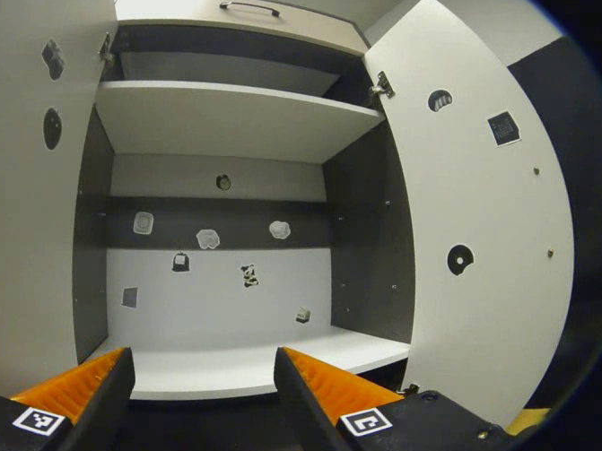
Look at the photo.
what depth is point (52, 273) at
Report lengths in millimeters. 171 mm.
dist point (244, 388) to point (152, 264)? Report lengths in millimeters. 336 mm.
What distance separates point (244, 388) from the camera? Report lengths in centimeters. 27.3 cm.
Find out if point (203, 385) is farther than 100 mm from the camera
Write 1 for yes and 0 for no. 1
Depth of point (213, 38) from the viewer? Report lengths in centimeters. 39.2 cm.
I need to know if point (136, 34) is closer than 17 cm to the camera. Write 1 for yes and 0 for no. 0
